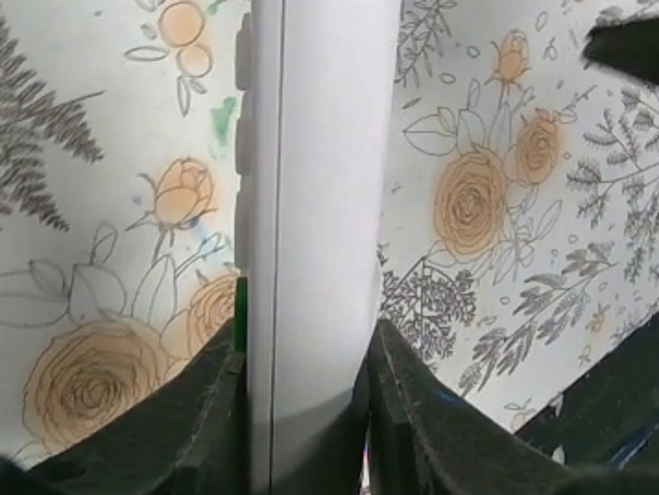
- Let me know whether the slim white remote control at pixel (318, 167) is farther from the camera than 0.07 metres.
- yes
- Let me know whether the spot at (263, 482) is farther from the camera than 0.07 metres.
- yes
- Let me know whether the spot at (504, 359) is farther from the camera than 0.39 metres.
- no
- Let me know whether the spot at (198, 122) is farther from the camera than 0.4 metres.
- no
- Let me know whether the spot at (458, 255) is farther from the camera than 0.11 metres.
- yes
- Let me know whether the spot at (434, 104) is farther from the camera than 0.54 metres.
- no
